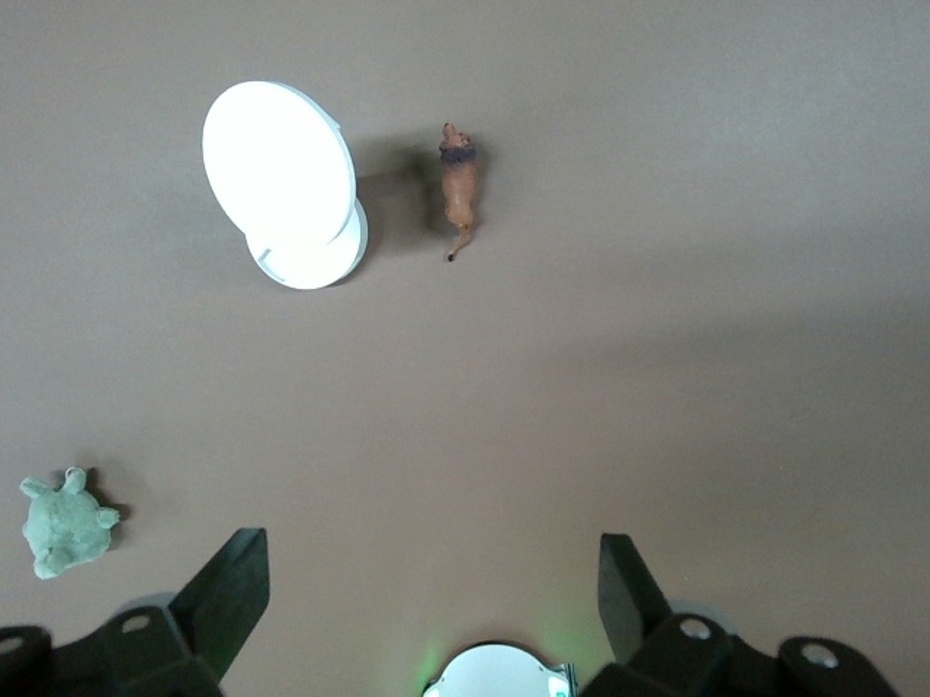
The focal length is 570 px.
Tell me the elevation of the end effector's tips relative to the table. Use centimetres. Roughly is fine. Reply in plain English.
I'd estimate 46 cm.
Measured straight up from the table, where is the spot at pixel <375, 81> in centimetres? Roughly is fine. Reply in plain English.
Its height is 0 cm.
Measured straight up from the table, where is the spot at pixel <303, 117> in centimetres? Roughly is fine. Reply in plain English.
Its height is 23 cm.
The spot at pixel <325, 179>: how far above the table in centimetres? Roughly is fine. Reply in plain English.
Its height is 22 cm.
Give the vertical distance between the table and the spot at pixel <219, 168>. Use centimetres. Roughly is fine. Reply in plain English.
Its height is 19 cm.
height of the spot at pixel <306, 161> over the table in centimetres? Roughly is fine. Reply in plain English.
Its height is 22 cm.
